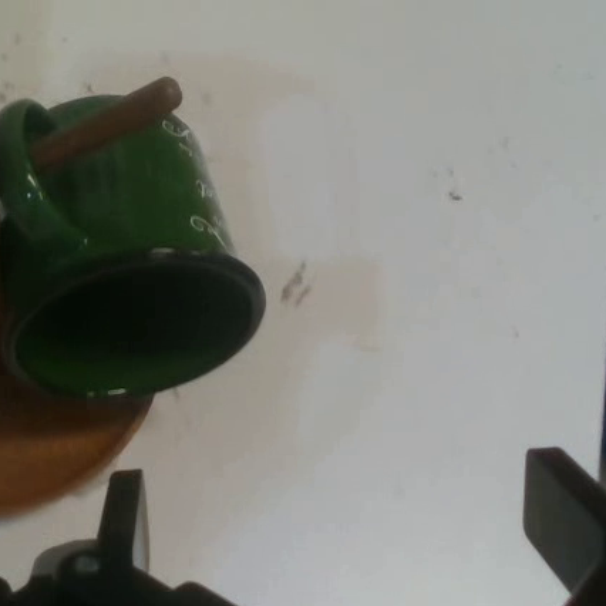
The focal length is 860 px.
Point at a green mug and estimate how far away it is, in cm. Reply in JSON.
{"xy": [128, 290], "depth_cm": 33.4}
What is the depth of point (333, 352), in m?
0.404
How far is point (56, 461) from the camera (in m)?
0.356
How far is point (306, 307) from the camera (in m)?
0.412
